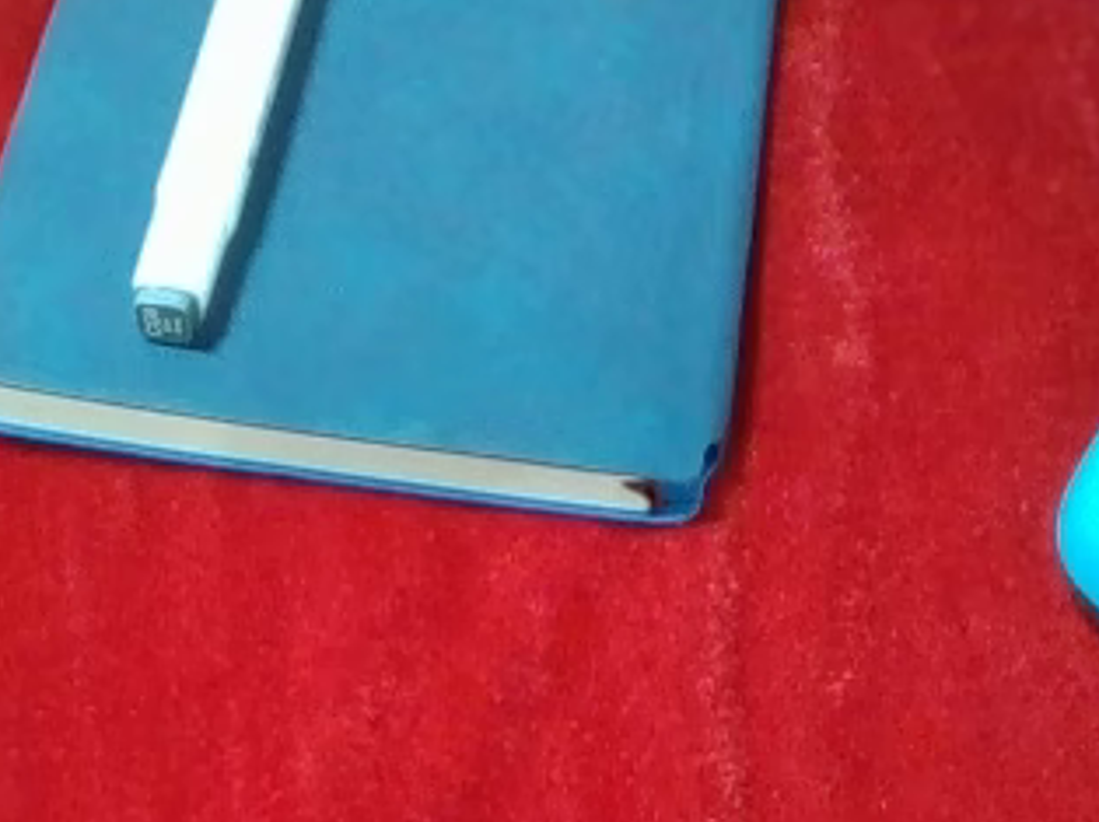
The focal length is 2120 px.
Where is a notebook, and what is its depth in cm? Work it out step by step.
Pixel: (488, 274)
Endpoints: (18, 110), (755, 194)
Size in the image = √((755 − 18)² + (194 − 110)²) = 742 px
True size ≈ 15.7 cm
Depth = focal length × true size / size in the image = 2120 × 15.7 / 742 = 44.9 cm
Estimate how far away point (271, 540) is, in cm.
42.1
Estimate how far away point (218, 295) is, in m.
0.430
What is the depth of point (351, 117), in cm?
45.6
